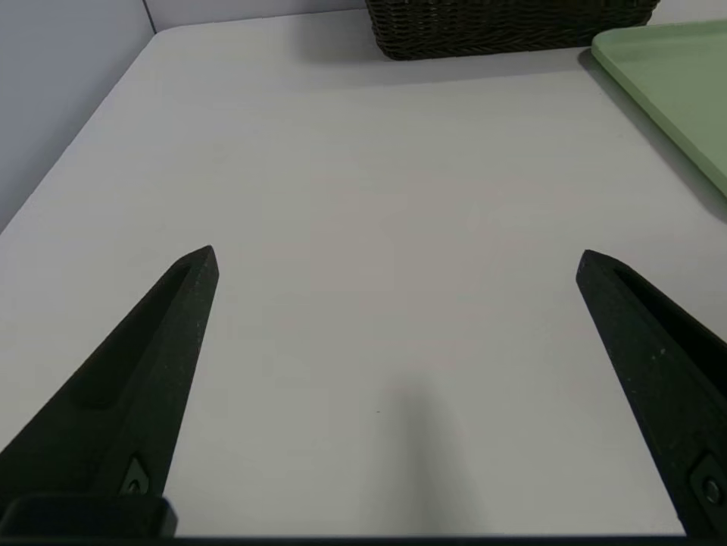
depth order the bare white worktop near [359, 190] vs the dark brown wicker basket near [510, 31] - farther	the dark brown wicker basket
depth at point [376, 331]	22.4 cm
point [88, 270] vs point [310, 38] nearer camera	point [88, 270]
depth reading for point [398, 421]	19.2 cm
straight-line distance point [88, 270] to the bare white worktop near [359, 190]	16.3 cm
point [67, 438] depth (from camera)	6.8 cm
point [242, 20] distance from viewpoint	56.1 cm
